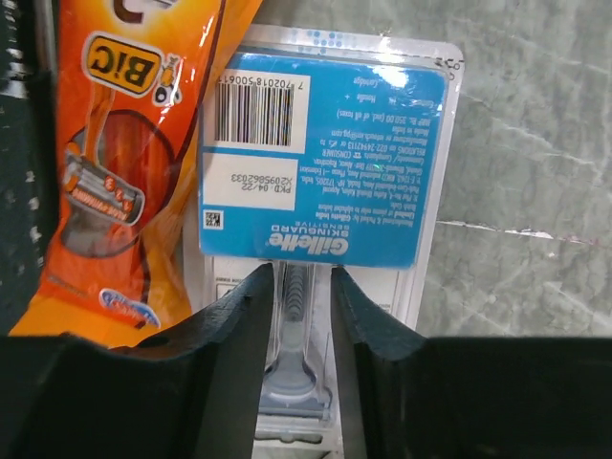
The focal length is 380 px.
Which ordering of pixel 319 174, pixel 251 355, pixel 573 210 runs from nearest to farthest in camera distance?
pixel 251 355
pixel 319 174
pixel 573 210

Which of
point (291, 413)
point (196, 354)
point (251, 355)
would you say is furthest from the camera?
point (291, 413)

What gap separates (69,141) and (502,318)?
190mm

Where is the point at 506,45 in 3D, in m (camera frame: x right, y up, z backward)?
(0.071, 0.067, -0.136)

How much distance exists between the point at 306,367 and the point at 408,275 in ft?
0.202

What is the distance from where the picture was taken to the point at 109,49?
0.111 metres

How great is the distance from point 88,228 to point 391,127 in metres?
0.107

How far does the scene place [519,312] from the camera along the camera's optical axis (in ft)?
0.567

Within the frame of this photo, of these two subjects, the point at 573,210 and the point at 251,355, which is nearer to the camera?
the point at 251,355

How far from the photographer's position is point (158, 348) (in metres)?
0.069

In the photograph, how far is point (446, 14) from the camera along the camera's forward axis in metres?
0.133

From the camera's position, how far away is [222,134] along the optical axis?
4.88 inches

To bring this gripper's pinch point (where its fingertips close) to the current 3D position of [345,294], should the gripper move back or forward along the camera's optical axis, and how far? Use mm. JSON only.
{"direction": "back", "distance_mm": 40}

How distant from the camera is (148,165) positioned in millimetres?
118

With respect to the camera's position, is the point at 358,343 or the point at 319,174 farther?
the point at 319,174

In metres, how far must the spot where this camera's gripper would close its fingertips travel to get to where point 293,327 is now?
0.028

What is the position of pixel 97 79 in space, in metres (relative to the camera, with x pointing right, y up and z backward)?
(-0.067, 0.046, -0.115)

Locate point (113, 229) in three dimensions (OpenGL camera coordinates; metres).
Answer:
(-0.067, -0.001, -0.125)

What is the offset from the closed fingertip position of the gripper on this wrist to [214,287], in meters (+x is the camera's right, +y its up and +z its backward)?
(-0.038, -0.008, -0.017)

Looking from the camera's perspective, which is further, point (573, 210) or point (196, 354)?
point (573, 210)

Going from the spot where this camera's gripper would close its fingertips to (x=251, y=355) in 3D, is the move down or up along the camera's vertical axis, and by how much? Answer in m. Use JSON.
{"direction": "down", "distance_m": 0.017}

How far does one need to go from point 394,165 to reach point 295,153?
34mm

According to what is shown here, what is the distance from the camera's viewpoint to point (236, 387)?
8.6 cm

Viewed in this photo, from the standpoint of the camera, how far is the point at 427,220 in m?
0.157

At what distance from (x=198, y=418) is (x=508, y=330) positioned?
16.1 centimetres

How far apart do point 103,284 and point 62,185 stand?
0.122 feet

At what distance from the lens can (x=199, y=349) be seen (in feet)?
0.221
